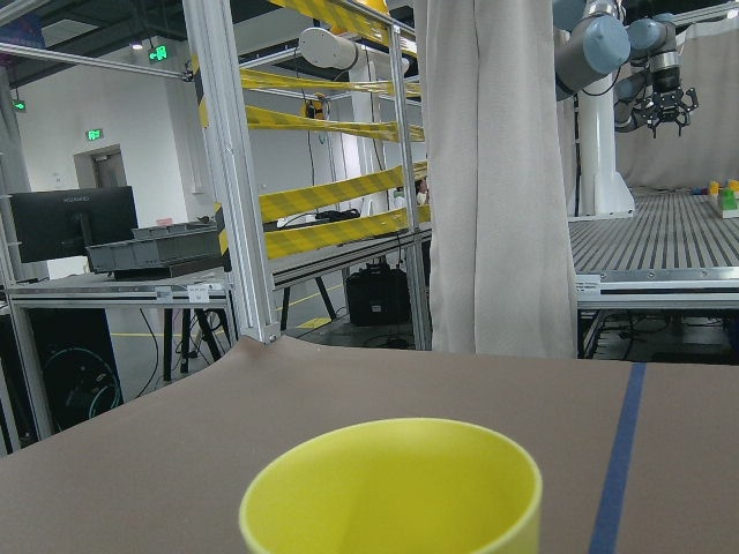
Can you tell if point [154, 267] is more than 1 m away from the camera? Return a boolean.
true

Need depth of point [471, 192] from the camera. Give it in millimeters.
1025 mm

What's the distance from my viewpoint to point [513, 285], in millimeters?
1004 mm

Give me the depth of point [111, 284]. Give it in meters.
1.793 m

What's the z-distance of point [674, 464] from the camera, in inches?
11.5 in

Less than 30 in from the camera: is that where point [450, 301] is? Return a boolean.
false

